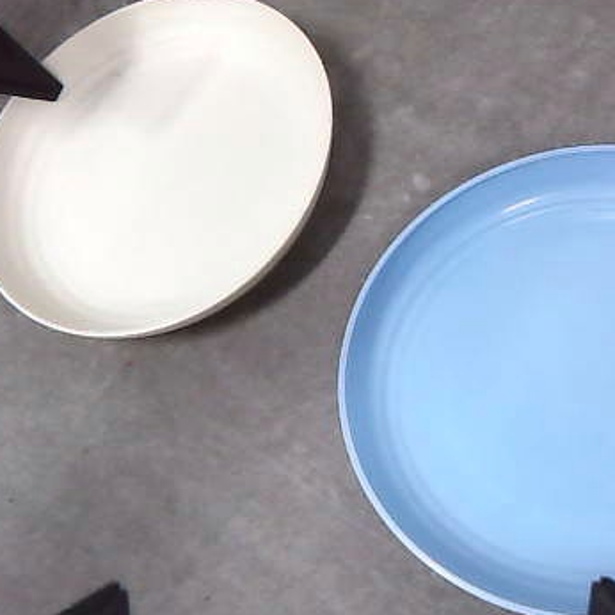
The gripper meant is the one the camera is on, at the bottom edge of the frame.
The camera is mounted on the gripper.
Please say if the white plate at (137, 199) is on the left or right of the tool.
left
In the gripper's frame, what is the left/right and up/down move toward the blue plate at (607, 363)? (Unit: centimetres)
right by 10.3 cm; down by 2.9 cm
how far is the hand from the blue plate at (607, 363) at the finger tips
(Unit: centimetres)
24.0 cm
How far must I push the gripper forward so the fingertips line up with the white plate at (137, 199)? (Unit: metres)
0.336 m
